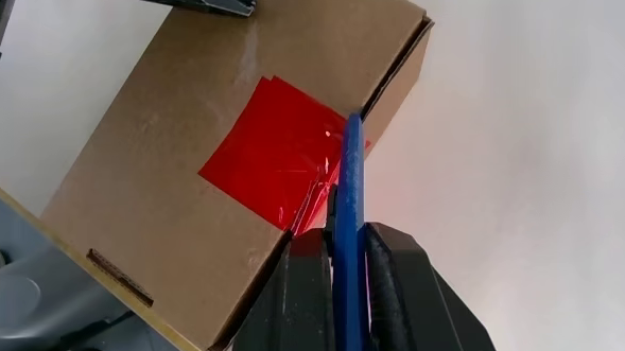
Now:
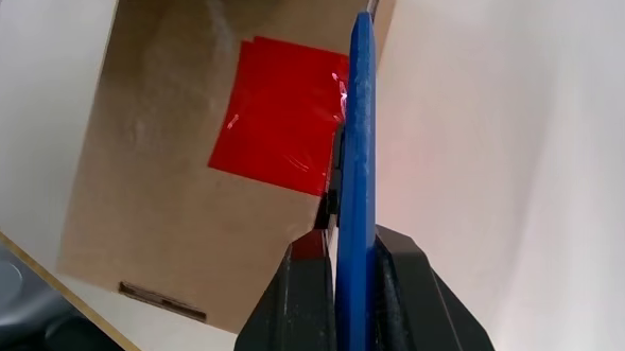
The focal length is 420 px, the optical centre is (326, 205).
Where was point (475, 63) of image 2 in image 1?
[481, 23]
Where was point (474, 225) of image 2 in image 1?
[492, 174]
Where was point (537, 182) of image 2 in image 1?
[550, 128]
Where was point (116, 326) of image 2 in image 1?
hidden
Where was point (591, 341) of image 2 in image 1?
[621, 280]
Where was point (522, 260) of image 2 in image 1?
[542, 204]
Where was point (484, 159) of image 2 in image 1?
[496, 111]
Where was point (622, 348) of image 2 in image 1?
out of view
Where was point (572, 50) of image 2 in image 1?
[572, 3]
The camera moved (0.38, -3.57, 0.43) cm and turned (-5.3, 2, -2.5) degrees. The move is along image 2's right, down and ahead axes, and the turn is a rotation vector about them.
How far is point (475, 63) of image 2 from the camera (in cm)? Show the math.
Same point in image 1: (481, 23)
Lens distortion: small
Without the rotation = (481, 23) rotated by (5.3, -2, 2.5) degrees = (480, -15)
Disparity in y = -15 - 63 = -78 px
Pixels from centre = -15 - 205 = -220 px
Depth = (focal length * move down - pixels from centre * move ahead) / disparity = (420 * (-3.57) - (-220) * 0.43) / (-78) = (-1499.4 - (-94.6)) / (-78) = -1404.8 / (-78) = 18.0 cm
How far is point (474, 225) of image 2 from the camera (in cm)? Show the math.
Same point in image 1: (492, 174)
Lens distortion: small
Without the rotation = (492, 174) rotated by (5.3, -2, 2.5) degrees = (479, 142)
Disparity in y = 142 - 225 = -83 px
Pixels from centre = 142 - 205 = -63 px
Depth = (focal length * move down - pixels from centre * move ahead) / disparity = (420 * (-3.57) - (-63) * 0.43) / (-83) = (-1499.4 - (-27.09)) / (-83) = -1472.31 / (-83) = 17.7 cm
